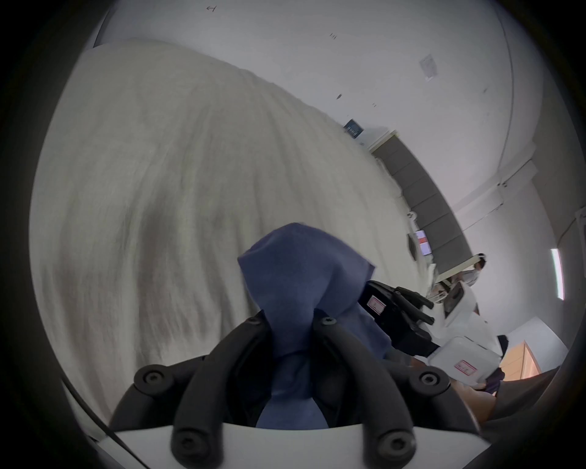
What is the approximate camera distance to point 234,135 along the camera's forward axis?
0.717ft

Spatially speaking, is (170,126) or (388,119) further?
(388,119)

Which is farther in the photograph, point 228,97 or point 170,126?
point 228,97

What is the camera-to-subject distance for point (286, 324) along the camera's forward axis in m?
0.091

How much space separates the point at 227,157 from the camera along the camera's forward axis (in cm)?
19.0

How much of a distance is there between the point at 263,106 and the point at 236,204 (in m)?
0.342

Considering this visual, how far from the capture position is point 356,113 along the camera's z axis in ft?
3.357

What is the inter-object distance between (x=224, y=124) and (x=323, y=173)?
22.4 centimetres

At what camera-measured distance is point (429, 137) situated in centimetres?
128.1

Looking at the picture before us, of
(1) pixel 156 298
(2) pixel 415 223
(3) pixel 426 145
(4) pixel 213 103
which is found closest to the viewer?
(1) pixel 156 298

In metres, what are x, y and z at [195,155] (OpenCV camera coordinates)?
(-0.108, -0.088, 0.159)

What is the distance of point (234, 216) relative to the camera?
6.45 inches

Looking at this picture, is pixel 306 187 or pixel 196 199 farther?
pixel 306 187

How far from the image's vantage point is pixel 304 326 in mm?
91

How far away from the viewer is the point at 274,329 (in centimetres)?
9.0

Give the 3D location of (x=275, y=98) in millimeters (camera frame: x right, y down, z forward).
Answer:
(-61, -459, 465)

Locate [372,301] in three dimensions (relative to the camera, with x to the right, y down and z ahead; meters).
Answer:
(0.089, 0.075, 0.175)

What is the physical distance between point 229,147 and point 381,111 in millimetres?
1408

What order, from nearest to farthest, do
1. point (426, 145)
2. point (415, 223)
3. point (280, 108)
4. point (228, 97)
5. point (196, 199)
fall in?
1. point (196, 199)
2. point (228, 97)
3. point (280, 108)
4. point (415, 223)
5. point (426, 145)

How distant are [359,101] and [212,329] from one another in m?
1.420

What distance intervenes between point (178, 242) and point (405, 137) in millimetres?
1895

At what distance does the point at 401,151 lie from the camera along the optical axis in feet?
3.568

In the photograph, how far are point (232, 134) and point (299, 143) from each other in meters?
0.186
